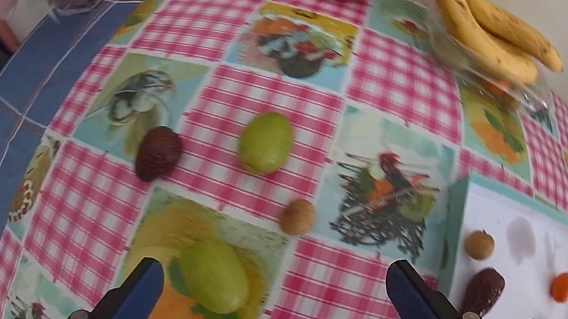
Q: how wide the small tan round fruit at (x=297, y=217) is? (in inches) Digits only.
A: 1.1
Q: Which one is more in the foreground, the green mango at (x=216, y=282) or the dark brown scaly fruit at (x=158, y=154)?
A: green mango
